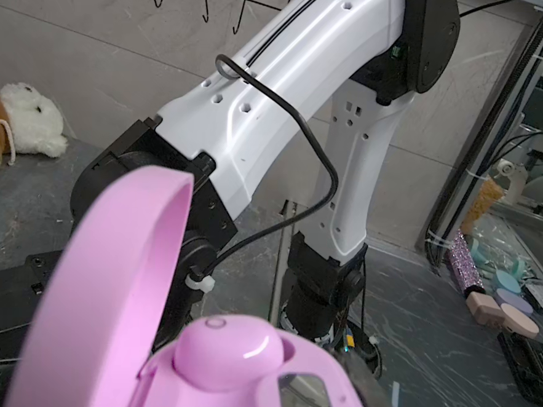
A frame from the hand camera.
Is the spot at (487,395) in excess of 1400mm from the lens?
No
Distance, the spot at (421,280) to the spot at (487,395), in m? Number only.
0.21
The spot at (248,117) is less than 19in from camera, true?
Yes
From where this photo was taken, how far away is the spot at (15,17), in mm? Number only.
751
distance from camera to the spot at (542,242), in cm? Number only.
121
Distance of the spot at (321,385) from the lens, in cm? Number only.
7
